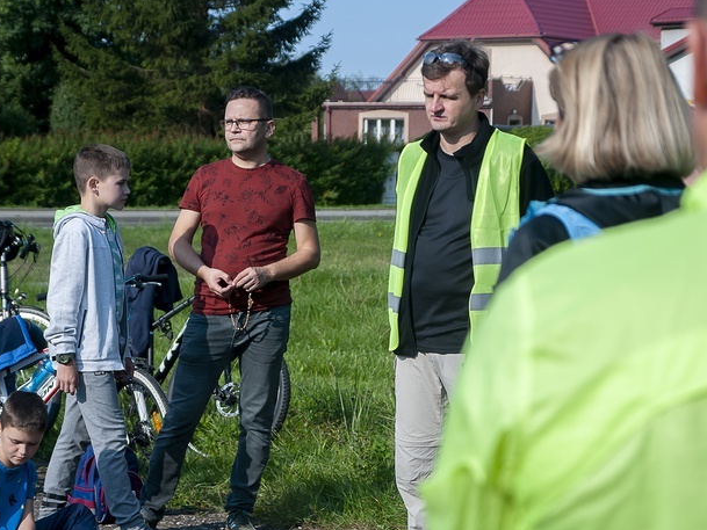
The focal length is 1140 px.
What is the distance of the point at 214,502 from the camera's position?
602 cm

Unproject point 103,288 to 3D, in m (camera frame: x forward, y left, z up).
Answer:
(5.00, 1.10, -0.10)

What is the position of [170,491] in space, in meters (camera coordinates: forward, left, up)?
(5.56, 0.90, -1.10)

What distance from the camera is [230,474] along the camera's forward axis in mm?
6114

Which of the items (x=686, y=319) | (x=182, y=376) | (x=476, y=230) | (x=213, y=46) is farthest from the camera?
(x=213, y=46)

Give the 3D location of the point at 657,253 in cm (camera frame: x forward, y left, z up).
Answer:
(108, -29, 1)

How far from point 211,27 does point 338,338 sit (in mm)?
38722

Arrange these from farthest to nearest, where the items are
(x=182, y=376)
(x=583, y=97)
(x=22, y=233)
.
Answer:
(x=22, y=233)
(x=182, y=376)
(x=583, y=97)

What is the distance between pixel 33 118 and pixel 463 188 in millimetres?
45597

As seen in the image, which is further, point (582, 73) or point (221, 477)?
point (221, 477)

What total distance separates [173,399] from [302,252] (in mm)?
961

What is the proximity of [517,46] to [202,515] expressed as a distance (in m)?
54.0

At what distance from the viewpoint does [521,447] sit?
1.09m

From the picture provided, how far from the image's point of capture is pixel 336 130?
52976 millimetres

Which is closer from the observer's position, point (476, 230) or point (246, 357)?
point (476, 230)

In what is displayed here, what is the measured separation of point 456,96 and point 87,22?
49.6 metres

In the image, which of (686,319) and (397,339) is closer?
(686,319)

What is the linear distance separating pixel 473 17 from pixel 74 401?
188 feet

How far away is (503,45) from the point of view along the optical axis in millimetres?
57946

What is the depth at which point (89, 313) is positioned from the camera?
4.94m

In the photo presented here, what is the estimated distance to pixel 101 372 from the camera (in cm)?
498

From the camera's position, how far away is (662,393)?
3.42ft

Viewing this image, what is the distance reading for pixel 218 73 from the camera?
44584 millimetres
